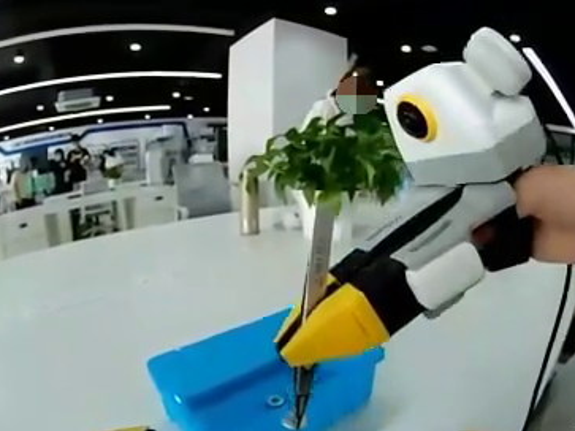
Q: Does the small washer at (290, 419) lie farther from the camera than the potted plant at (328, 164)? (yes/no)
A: no
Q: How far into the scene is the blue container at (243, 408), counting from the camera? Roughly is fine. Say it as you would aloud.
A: two hundred fifty-four millimetres
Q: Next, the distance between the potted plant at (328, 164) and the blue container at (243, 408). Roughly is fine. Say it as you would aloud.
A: five hundred fifty-two millimetres
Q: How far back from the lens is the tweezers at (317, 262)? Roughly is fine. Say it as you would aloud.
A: one hundred fifty-four millimetres
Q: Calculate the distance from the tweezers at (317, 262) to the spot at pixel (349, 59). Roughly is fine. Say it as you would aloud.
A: three thousand six hundred forty-five millimetres
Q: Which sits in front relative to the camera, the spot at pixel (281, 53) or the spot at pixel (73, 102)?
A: the spot at pixel (281, 53)
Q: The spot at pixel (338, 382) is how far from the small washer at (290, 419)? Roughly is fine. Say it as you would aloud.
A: seventy-six millimetres
